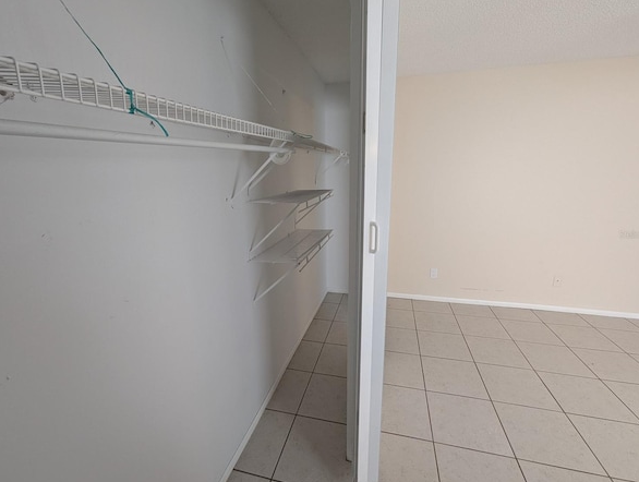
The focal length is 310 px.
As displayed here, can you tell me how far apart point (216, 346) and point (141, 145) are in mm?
858

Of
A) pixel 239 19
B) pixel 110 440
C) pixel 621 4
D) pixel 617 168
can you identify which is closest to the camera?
pixel 110 440

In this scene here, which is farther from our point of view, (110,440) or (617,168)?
(617,168)

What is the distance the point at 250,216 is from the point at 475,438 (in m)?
1.69

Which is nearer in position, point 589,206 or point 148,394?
point 148,394

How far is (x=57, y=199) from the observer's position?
0.66 meters

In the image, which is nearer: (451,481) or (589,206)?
(451,481)

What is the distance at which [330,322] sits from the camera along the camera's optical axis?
2.96 meters

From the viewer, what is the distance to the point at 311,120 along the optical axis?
2.65 m

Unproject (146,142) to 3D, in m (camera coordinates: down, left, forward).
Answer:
(-0.19, 0.33, 0.58)

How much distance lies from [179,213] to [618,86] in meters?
3.58

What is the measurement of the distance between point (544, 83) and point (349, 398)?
10.2 feet

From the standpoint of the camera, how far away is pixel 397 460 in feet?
5.15

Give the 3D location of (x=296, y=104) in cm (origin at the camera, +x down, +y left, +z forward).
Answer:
(-100, 17, 220)

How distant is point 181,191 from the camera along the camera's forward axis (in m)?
1.05

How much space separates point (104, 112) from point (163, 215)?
33 cm

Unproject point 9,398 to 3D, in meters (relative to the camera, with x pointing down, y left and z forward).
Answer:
(0.31, 0.62, 0.60)

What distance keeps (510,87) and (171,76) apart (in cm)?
301

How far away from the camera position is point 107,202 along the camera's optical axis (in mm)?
776

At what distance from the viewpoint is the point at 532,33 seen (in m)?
2.12

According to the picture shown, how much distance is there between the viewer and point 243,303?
1.55m

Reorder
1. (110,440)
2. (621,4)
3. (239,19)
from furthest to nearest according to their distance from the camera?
(621,4) → (239,19) → (110,440)

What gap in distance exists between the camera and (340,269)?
11.8ft
